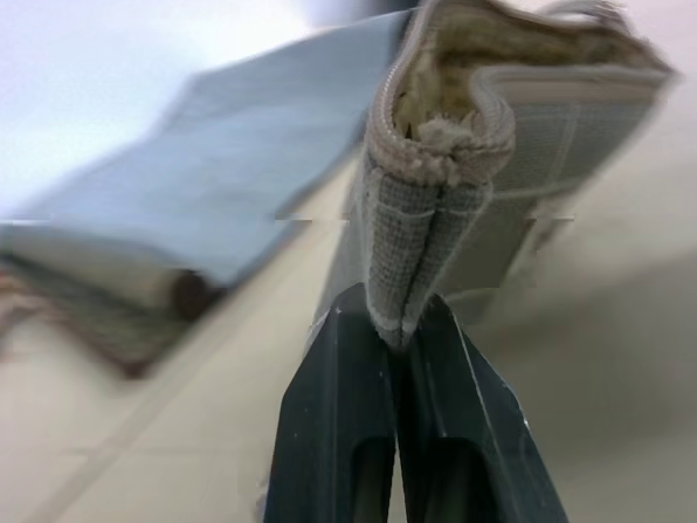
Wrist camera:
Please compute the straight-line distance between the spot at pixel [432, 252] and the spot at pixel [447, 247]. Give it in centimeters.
Looks like 0.2 cm.
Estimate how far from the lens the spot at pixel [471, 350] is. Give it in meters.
0.067 m, roughly.
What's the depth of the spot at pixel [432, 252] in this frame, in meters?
Depth: 0.063 m.
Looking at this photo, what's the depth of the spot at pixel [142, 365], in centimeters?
Roughly 24.5 cm from the viewpoint.
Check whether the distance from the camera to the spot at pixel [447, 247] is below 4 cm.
No
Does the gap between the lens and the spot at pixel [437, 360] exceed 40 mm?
Yes
